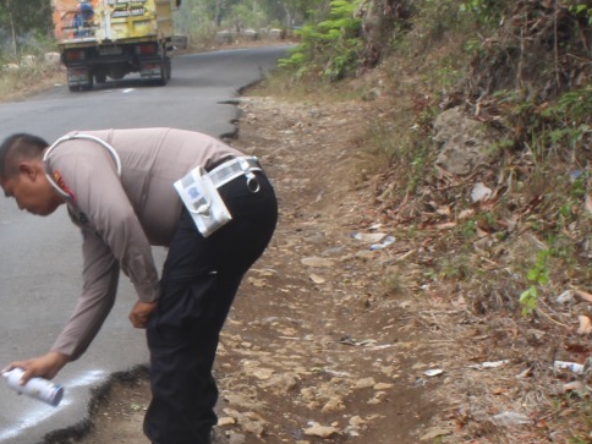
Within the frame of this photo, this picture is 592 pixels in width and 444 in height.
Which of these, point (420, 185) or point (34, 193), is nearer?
point (34, 193)

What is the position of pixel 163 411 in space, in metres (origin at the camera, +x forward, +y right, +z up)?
(5.44, -0.45, -0.66)

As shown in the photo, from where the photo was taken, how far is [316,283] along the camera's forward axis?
9.22 m

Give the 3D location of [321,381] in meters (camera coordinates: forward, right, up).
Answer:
(7.23, 0.11, -0.72)

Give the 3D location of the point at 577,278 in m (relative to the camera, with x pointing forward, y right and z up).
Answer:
(7.17, 1.21, -0.25)

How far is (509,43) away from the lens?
9702mm

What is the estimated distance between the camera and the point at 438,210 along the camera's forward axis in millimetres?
9690

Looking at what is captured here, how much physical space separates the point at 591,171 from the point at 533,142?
1.14 meters

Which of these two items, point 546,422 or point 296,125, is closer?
point 546,422

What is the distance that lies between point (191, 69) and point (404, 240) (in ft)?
85.2

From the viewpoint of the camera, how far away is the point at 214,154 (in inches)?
214

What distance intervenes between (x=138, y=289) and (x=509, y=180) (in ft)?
13.7

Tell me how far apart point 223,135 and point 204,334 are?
11.6 metres

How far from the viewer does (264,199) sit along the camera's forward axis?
17.6 feet

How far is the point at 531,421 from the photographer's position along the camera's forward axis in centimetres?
596

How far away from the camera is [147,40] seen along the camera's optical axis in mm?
30568

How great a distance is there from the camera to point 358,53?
20.6 m

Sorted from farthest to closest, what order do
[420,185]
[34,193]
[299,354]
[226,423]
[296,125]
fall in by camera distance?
[296,125], [420,185], [299,354], [226,423], [34,193]

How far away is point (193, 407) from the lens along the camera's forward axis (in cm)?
544

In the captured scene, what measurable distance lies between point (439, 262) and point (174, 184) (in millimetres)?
3632

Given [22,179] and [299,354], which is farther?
[299,354]

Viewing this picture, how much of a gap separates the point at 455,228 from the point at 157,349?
3.92 metres

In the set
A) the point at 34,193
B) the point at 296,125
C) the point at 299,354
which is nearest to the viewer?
the point at 34,193
